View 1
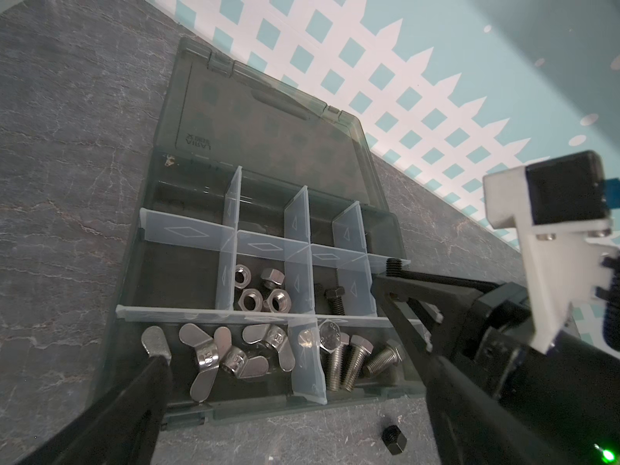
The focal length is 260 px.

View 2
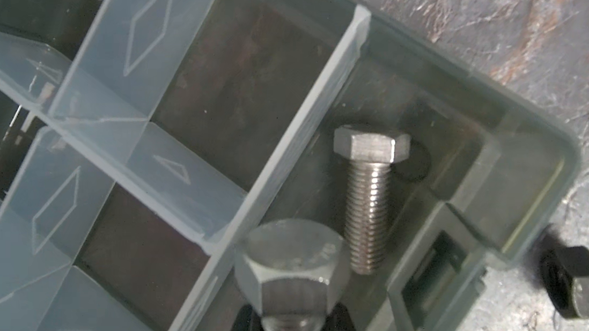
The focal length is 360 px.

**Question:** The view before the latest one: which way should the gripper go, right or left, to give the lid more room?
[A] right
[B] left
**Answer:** [A]

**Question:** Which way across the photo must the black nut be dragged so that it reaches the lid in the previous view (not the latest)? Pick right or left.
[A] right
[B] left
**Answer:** [B]

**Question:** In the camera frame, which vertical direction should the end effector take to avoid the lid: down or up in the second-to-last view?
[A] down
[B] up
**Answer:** [A]

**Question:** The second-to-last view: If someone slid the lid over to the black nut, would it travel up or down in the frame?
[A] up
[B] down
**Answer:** [B]

